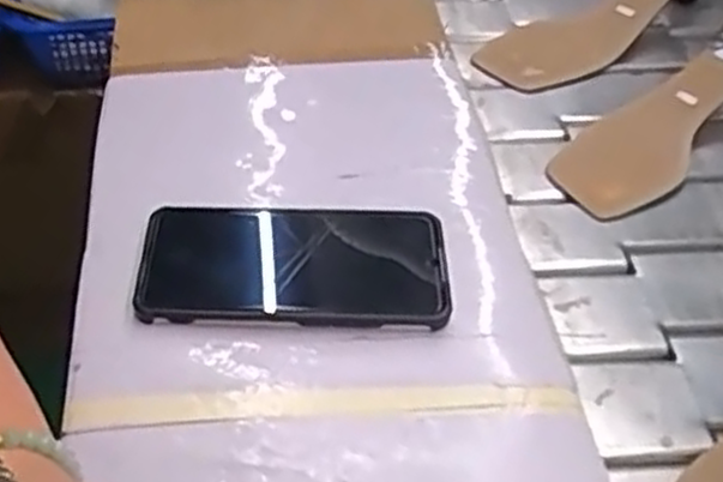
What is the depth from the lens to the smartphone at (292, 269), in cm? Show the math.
Edges: (139, 263), (448, 271)
True size across the line of sight ≈ 16.8 cm
Size in pixels = √((448 − 139)² + (271 − 263)²) = 309 px
Focal length ≈ 890 px
Distance = focal length × true size ÷ size in pixels = 890 × 16.8 ÷ 309 = 48.4 cm
